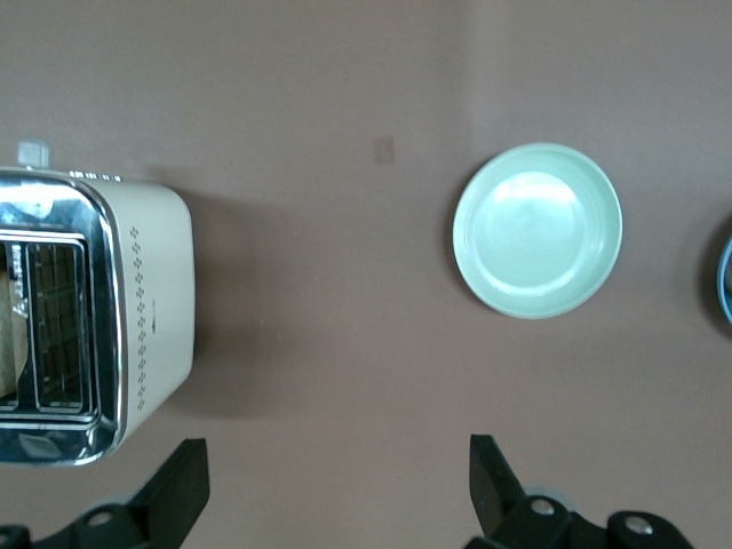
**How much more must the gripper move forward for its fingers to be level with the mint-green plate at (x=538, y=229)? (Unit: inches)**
14.7

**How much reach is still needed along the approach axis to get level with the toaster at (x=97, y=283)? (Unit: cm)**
18.8

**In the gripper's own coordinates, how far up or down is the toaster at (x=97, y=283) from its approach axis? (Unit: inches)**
up: 1.7

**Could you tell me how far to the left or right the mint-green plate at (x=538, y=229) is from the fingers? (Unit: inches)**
right: 8.3

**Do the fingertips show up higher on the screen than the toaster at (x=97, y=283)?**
no

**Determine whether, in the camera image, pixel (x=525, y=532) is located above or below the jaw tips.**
below

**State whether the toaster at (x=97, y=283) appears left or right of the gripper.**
left

